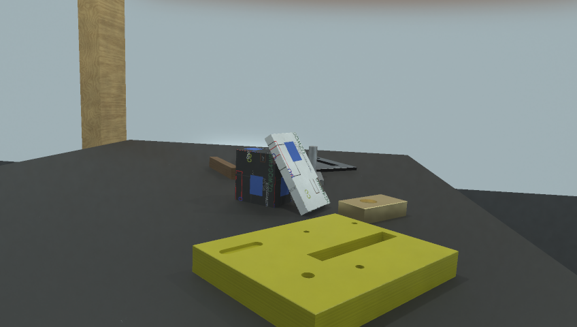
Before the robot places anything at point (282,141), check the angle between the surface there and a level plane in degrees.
56
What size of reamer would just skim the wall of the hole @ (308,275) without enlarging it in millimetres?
11
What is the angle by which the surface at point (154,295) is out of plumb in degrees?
90
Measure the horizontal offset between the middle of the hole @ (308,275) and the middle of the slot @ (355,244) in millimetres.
95
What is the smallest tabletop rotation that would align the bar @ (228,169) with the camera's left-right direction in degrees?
63
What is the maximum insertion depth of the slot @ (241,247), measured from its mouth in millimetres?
3
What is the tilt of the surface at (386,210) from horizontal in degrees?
90
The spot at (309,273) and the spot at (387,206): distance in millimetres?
294
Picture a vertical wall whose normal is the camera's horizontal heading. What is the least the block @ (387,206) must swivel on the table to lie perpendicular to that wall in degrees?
52
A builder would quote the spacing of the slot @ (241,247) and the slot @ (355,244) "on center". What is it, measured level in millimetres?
115
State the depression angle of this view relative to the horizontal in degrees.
9
